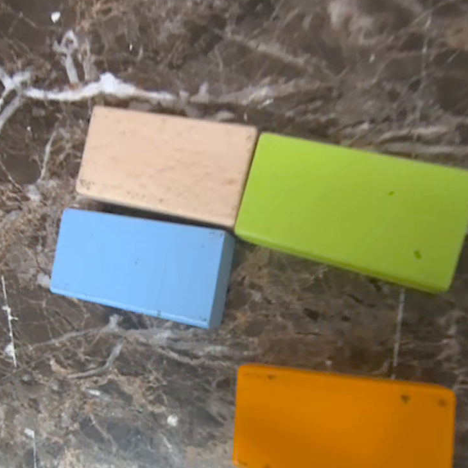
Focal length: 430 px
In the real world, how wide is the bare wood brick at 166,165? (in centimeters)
3.0cm

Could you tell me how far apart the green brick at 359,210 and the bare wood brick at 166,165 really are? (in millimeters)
61mm

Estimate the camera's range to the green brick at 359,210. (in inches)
4.7in

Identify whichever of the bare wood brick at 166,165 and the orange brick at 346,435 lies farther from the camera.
the bare wood brick

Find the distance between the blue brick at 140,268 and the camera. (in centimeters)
14.1cm

